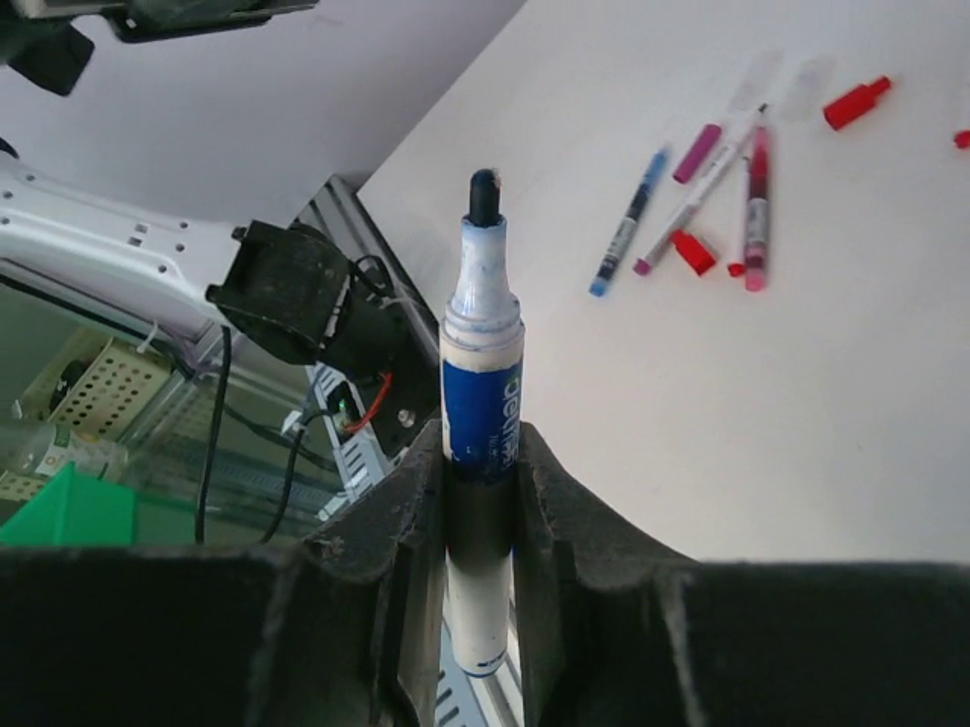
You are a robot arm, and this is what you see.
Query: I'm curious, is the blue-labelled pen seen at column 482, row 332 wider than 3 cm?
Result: No
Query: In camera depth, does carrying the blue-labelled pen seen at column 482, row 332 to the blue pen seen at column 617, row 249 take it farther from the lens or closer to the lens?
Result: Farther
